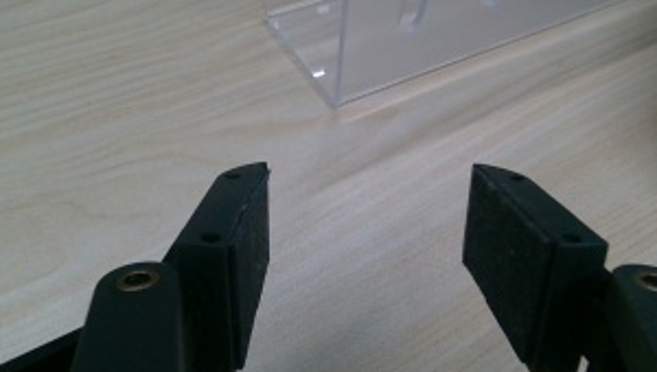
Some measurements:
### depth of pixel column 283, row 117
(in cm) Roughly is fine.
~18 centimeters

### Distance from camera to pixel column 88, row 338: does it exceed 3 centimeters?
Yes

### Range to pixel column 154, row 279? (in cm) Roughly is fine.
~7 centimeters

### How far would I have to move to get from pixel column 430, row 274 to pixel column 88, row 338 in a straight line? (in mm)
~108 millimeters

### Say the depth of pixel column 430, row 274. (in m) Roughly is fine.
~0.15 meters

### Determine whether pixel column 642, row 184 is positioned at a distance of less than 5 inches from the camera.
No

